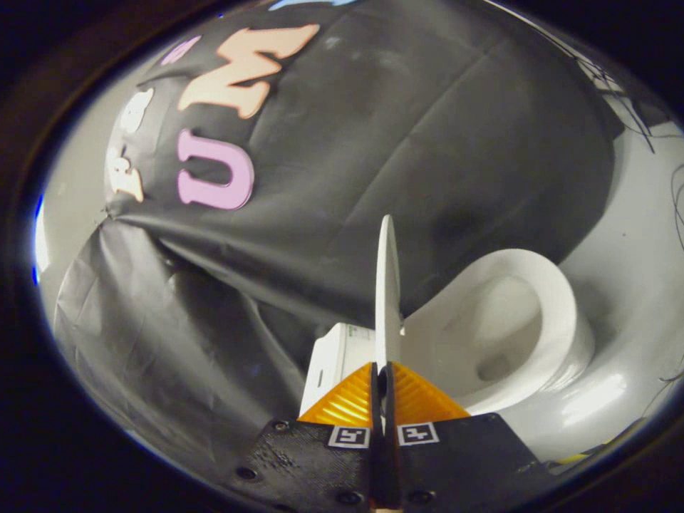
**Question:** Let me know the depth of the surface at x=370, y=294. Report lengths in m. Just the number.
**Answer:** 0.553

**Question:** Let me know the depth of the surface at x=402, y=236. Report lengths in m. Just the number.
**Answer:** 0.433

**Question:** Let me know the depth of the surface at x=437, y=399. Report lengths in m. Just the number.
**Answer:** 0.084

